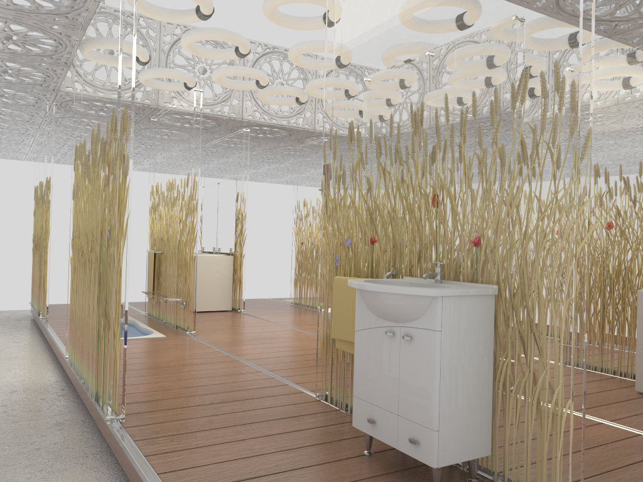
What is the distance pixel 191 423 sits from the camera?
9.88ft

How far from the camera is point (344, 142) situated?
334 centimetres

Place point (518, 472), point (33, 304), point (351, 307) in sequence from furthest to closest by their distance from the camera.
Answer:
point (33, 304)
point (351, 307)
point (518, 472)

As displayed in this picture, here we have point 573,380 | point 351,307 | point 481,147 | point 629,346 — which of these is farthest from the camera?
point 629,346

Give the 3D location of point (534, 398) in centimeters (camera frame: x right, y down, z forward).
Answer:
(82, 61, 215)

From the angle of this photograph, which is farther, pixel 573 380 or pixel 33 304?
pixel 33 304

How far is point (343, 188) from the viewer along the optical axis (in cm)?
334

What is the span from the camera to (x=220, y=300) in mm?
7927

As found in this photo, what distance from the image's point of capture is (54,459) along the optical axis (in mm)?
2887

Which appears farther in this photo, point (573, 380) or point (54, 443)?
point (54, 443)

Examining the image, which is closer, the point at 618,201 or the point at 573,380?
the point at 573,380

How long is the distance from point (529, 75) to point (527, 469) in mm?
1545

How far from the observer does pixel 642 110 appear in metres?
4.32

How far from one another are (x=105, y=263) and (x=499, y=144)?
2.18 metres

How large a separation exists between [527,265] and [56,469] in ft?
7.98

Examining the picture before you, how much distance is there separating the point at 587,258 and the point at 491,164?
56cm

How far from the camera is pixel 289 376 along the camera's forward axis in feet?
13.7

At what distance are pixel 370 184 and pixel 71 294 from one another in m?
2.61

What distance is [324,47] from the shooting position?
5744 mm

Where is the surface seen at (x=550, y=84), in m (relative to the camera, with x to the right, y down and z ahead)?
(0.87, -0.60, 2.12)

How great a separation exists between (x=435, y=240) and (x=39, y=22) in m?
4.01

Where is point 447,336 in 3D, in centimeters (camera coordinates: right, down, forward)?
(50, 38, 219)

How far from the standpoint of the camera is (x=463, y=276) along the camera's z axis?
97.7 inches
